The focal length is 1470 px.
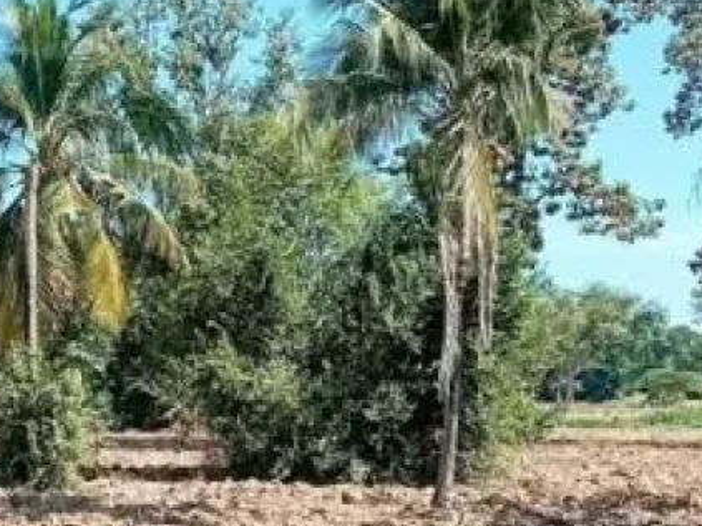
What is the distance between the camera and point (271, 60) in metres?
39.3

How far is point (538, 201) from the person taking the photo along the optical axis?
97.9 feet

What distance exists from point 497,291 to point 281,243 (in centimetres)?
790

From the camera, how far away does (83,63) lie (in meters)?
20.1

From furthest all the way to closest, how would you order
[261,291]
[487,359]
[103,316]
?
[261,291], [103,316], [487,359]

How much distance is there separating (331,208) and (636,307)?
5088 centimetres

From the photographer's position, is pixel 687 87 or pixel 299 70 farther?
pixel 687 87

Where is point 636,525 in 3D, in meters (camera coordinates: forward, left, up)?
(14.65, -2.83, -2.60)

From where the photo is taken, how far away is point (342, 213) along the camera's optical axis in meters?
28.0

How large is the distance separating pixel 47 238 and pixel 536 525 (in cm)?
883

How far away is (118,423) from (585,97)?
12.7 metres

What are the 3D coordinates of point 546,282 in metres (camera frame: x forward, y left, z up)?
(23.74, -3.13, -0.32)

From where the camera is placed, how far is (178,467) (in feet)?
70.8

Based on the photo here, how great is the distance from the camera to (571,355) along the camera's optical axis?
152 ft

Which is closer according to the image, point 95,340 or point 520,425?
point 520,425

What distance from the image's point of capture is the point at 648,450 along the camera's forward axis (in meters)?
28.9

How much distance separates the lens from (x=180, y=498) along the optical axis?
16.1 m

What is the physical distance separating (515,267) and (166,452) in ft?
29.6

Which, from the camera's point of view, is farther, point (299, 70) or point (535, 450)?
point (535, 450)

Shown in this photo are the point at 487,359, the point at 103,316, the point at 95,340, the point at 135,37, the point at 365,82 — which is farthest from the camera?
the point at 135,37

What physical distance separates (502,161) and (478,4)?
10.8 ft

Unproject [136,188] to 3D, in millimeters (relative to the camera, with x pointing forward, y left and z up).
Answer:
(21193, 3095, 1077)

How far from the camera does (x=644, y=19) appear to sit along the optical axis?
101 ft
